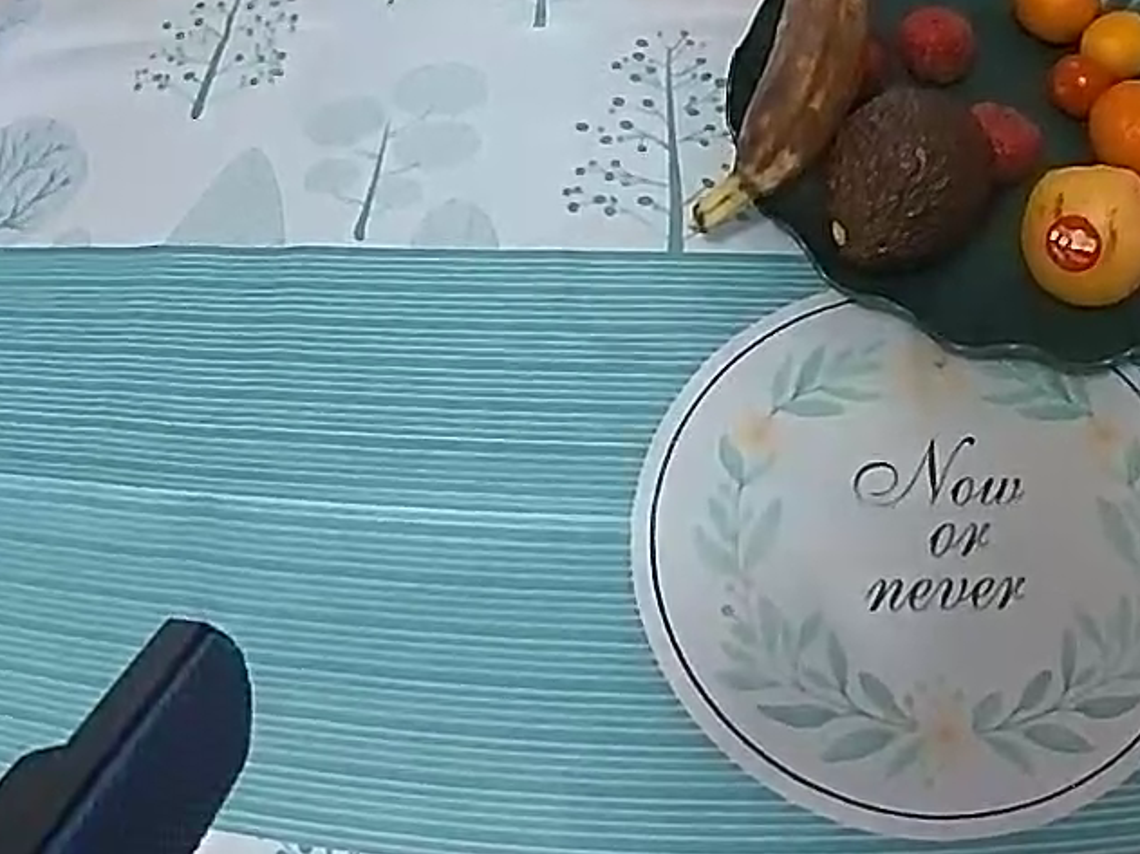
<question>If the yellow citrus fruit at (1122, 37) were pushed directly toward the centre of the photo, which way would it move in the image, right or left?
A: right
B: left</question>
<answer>B</answer>
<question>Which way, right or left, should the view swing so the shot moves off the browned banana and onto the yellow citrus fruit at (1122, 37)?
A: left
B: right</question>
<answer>B</answer>
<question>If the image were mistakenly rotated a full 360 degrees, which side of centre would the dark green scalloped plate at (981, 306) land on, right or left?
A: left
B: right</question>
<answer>B</answer>
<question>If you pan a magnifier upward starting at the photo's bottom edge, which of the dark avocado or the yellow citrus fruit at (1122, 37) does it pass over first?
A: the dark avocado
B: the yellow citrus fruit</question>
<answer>A</answer>
